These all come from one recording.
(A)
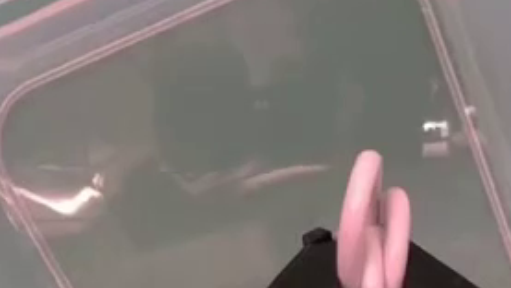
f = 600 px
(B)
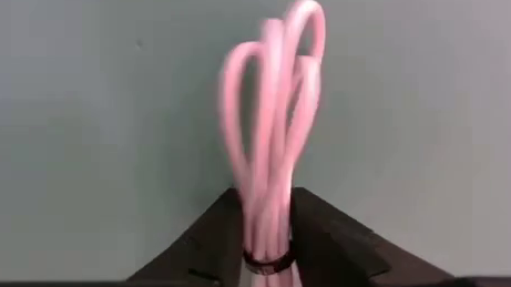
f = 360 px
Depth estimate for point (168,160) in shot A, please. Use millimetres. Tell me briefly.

Estimated at 160 mm.

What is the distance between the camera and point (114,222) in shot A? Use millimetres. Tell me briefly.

166 mm from the camera.

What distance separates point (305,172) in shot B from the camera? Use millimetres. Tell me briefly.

It's about 109 mm away.

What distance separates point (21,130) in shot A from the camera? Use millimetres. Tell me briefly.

Depth: 162 mm.

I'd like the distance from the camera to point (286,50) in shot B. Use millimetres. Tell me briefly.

Estimated at 92 mm.

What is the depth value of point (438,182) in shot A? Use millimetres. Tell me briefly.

Estimated at 155 mm.

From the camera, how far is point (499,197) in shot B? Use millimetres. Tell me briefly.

That's 124 mm.

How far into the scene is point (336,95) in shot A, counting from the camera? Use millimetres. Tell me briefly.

The camera is 152 mm from point (336,95) in shot A.

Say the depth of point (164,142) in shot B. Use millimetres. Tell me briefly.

99 mm.

